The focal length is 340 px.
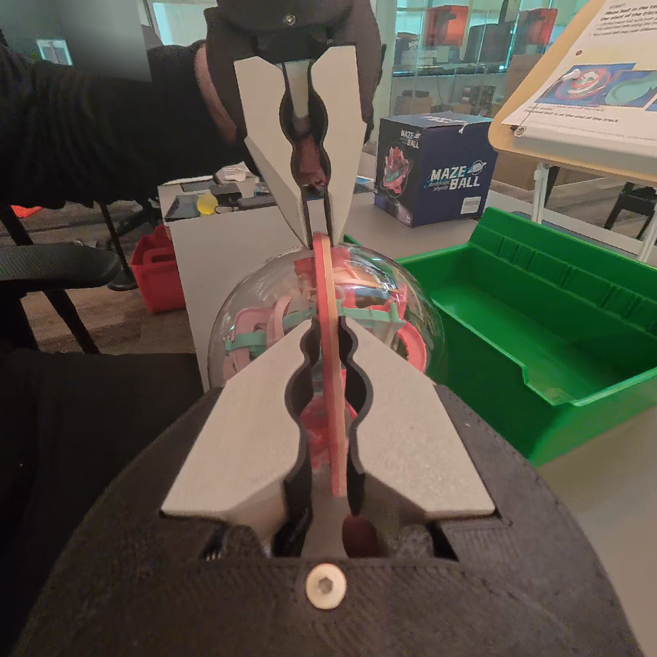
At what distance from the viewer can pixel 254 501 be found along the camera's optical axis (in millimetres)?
62

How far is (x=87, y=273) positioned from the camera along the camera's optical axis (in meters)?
0.392

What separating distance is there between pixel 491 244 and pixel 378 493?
1.500 feet

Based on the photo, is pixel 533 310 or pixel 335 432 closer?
pixel 335 432

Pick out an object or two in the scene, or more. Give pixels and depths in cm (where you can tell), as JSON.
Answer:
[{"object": "red crate", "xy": [156, 269], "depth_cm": 155.9}, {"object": "instruction board", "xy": [623, 83], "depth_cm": 39.4}, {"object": "chair", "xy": [24, 261], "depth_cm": 40.0}, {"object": "ring", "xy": [326, 300]}, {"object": "green bin", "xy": [580, 343], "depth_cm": 36.4}, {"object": "blue box", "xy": [434, 170], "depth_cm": 62.4}]

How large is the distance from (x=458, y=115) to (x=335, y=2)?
622 mm

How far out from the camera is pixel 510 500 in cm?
6.3

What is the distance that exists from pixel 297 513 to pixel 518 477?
1.90 inches

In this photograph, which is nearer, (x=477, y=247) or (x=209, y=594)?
(x=209, y=594)

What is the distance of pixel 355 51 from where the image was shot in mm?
189

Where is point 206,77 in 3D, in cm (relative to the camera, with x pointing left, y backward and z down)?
(9.1, -26.9, -18.4)

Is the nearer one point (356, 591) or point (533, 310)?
point (356, 591)

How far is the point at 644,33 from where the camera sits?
400mm

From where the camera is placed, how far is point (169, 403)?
1.240ft

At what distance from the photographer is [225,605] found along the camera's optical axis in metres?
0.044

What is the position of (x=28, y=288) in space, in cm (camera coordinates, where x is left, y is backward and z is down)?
(33.4, -38.2, -4.0)

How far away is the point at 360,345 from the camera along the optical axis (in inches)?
4.42

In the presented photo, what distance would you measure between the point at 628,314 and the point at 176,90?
44.3cm
